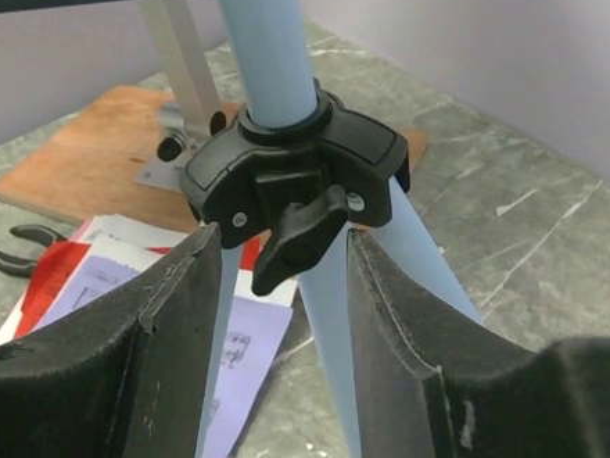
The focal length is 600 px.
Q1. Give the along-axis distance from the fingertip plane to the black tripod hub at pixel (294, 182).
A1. For the fingertips to be even with the black tripod hub at pixel (294, 182), the arm must advance 15 millimeters.

